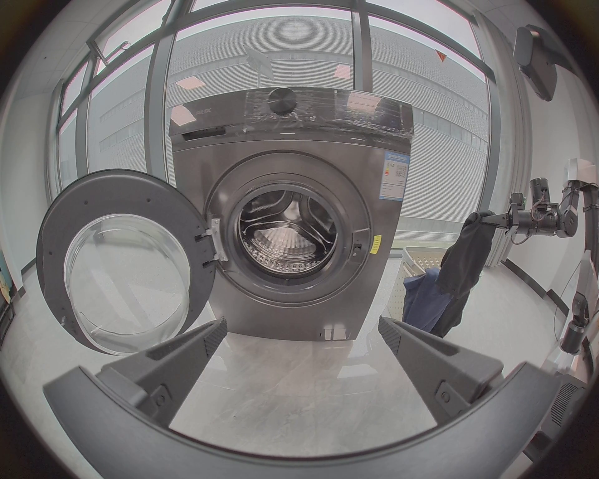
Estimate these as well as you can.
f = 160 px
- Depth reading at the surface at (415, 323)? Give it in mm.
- Around 490 mm.
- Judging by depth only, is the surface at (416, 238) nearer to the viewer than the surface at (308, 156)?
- No.
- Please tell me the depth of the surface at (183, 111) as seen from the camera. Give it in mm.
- Around 270 mm.
